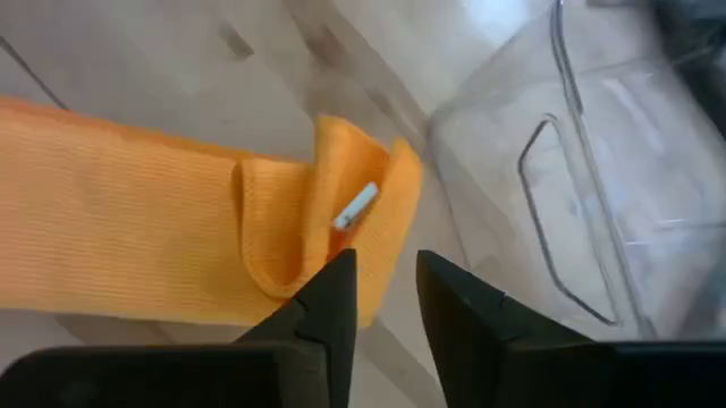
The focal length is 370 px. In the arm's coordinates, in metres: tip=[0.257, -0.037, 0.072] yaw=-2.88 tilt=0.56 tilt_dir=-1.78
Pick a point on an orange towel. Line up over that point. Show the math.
Orange towel: at (137, 228)
Where the gripper would land: (366, 264)
Error right in the picture: about -0.085 m
Error up in the picture: about 0.014 m
Picture right, in the arm's axes = (cos(yaw), sin(yaw)) = (cos(-2.88), sin(-2.88)) = (-0.966, -0.259)
Picture up, in the arm's axes = (-sin(yaw), cos(yaw)) = (0.259, -0.966)
Move = error right * picture right + error up * picture up = -0.085 * (-0.966, -0.259) + 0.014 * (0.259, -0.966) = (0.086, 0.008) m
Goal = tip + move = (0.257, -0.037) + (0.086, 0.008) = (0.343, -0.029) m
Distance to move = sqrt(0.086^2 + 0.008^2) = 0.086 m
Lined up to begin with (within 0.02 m)? 0.086 >= 0.02, so no
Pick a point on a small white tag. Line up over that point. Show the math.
Small white tag: at (354, 206)
Where the gripper would land: (366, 264)
Error right in the picture: about -0.007 m
Error up in the picture: about 0.021 m
Picture right, in the arm's axes = (cos(yaw), sin(yaw)) = (cos(-2.88), sin(-2.88)) = (-0.966, -0.259)
Picture up, in the arm's axes = (-sin(yaw), cos(yaw)) = (0.259, -0.966)
Move = error right * picture right + error up * picture up = -0.007 * (-0.966, -0.259) + 0.021 * (0.259, -0.966) = (0.012, -0.018) m
Goal = tip + move = (0.257, -0.037) + (0.012, -0.018) = (0.269, -0.055) m
Distance to move = sqrt(0.012^2 + (-0.018)^2) = 0.022 m
Lined up to begin with (within 0.02 m)? 0.022 >= 0.02, so no
